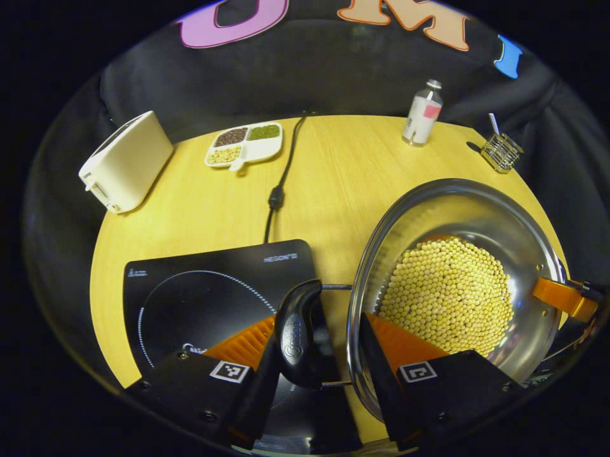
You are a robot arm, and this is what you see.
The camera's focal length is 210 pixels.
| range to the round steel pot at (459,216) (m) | 0.168 |
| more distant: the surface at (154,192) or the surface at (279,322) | surface at (154,192) |
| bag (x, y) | not in this picture |
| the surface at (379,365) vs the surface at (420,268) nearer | surface at (379,365) |
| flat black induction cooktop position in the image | (198,285) |
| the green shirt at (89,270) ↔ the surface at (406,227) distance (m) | can't see any green shirt |
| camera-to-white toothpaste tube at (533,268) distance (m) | not visible |
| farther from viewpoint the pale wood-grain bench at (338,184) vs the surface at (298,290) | pale wood-grain bench at (338,184) |
